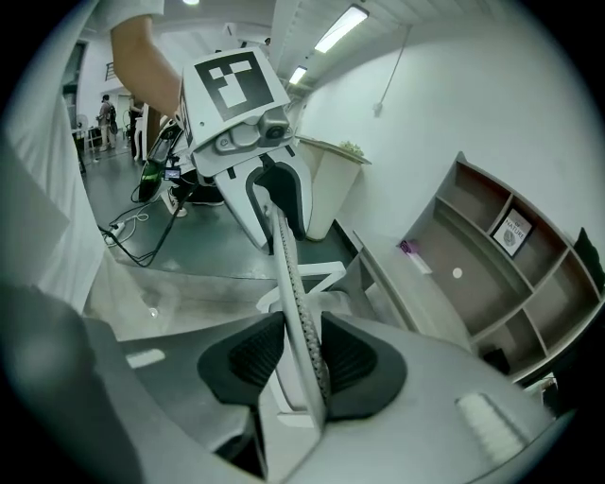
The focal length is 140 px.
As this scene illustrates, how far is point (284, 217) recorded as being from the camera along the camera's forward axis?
172 millimetres

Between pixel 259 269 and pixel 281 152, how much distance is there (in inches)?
32.83

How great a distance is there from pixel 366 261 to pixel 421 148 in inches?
34.78

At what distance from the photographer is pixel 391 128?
0.89 meters

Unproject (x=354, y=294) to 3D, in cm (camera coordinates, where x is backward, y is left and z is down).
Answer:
(-91.9, -35.9, 36.2)

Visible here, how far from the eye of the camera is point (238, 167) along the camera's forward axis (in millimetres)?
118

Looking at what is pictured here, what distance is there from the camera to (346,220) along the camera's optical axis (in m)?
1.42

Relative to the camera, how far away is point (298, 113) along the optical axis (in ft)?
12.21

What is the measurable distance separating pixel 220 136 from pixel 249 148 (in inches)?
1.09

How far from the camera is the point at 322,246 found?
50.03 inches

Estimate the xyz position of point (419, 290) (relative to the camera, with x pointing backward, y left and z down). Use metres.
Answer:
(-0.478, -0.487, 0.202)

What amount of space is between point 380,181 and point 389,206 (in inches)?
10.04

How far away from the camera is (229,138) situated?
0.10 metres

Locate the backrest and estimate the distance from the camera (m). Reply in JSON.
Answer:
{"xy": [288, 273], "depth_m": 0.117}

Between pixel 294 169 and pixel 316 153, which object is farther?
pixel 316 153

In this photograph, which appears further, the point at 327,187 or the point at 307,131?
the point at 307,131

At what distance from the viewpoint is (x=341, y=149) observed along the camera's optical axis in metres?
0.81
